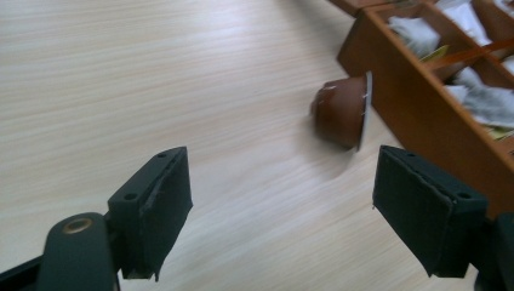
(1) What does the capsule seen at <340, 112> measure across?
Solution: Close to 3.6 cm.
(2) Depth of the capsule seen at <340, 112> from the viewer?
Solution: 17.0 cm, roughly.
